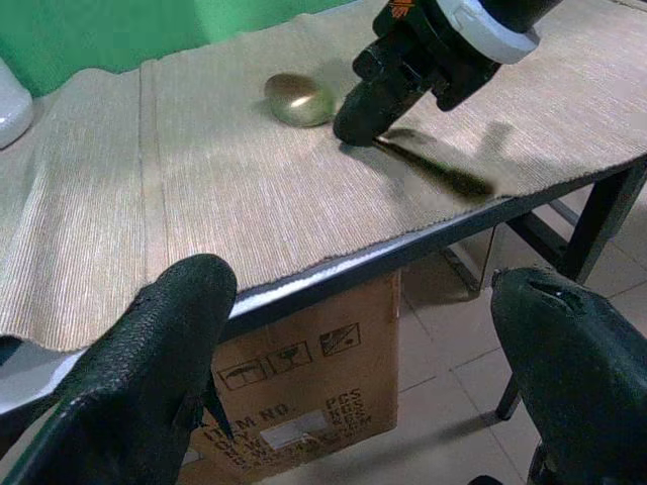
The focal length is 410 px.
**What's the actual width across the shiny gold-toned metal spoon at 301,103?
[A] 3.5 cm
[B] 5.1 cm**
[B] 5.1 cm

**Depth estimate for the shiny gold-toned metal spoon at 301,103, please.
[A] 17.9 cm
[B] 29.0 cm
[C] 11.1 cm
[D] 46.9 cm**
[B] 29.0 cm

